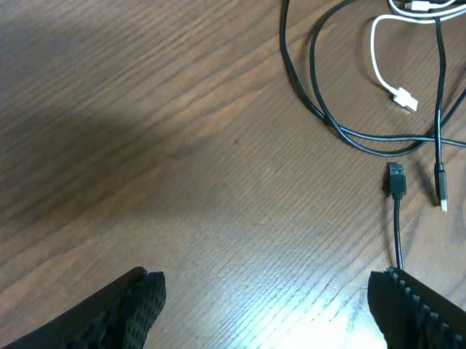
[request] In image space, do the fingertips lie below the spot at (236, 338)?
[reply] no
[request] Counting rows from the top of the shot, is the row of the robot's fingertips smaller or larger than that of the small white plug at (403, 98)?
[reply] larger
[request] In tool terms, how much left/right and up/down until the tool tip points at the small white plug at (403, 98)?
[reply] right by 134mm, then up by 4mm
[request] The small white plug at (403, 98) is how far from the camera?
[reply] 311mm
